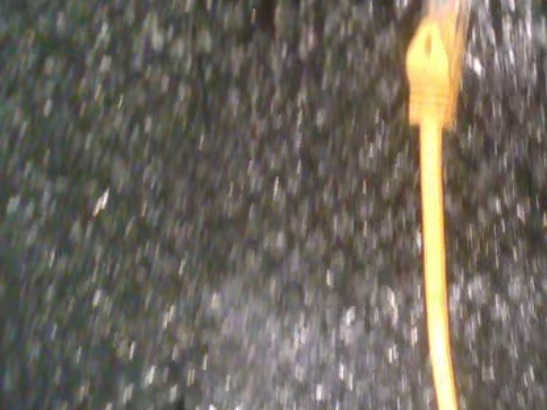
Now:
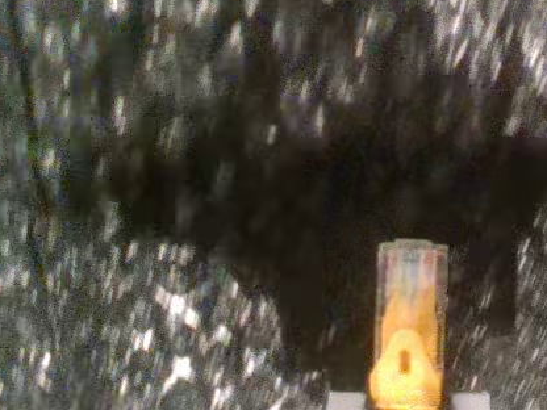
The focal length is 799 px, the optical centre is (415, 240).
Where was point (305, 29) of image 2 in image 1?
out of view
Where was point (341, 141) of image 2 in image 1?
out of view
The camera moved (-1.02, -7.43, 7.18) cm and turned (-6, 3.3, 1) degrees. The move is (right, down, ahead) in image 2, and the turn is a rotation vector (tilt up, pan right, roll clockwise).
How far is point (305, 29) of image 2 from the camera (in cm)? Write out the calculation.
Match in image 1: out of view, so can't triangulate
Estimated depth ≈ 12.4 cm
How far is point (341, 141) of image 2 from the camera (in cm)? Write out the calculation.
Match in image 1: out of view, so can't triangulate
Estimated depth ≈ 13.2 cm
